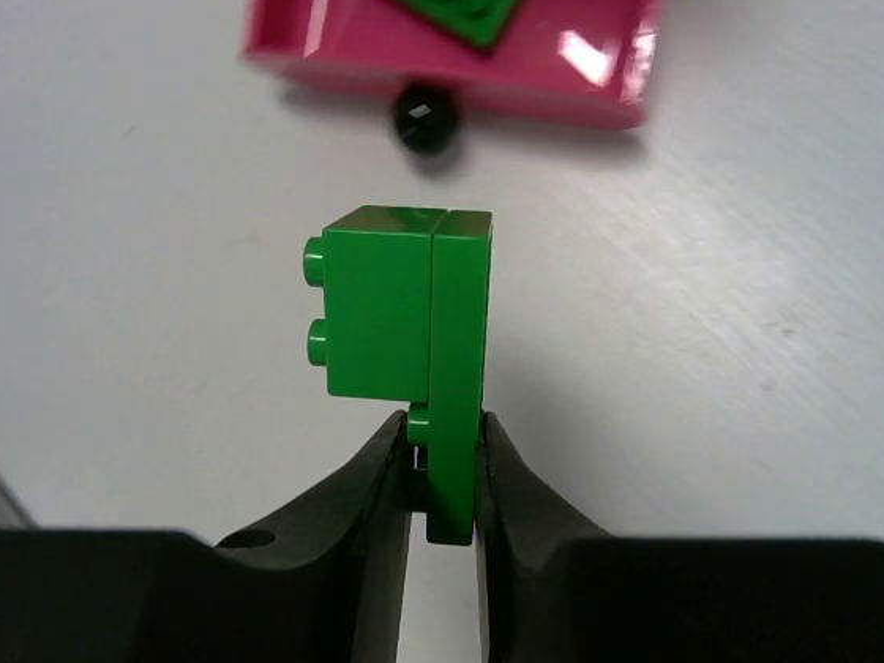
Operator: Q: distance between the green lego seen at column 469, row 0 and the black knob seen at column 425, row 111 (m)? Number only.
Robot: 0.06
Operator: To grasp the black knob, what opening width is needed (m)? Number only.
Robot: 0.03
